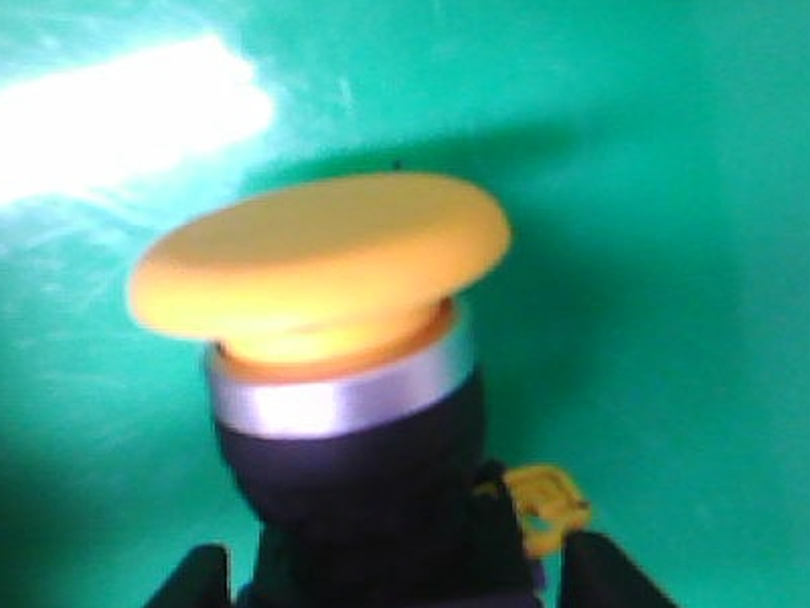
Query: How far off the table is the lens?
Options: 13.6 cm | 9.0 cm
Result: 13.6 cm
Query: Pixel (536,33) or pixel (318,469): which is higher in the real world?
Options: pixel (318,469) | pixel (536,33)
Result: pixel (318,469)
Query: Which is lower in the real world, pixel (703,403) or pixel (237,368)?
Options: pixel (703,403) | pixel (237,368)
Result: pixel (703,403)
